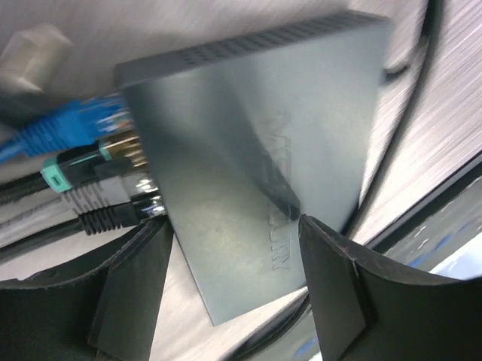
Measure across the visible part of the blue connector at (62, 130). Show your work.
Real size: about 1.4 cm
Endpoints: (58, 109), (66, 148)
Size in the image = sqrt((66 - 58)^2 + (148 - 109)^2) = 40 px
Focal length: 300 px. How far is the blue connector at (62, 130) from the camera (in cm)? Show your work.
Distance = focal length * real size / size in the image = 300 * 1.4 / 40 = 10.5 cm
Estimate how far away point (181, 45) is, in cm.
10.9
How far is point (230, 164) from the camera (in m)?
0.115
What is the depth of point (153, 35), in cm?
10.4
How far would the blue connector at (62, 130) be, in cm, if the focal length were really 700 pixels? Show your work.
Distance = focal length * real size / size in the image = 700 * 1.4 / 40 = 24.5 cm
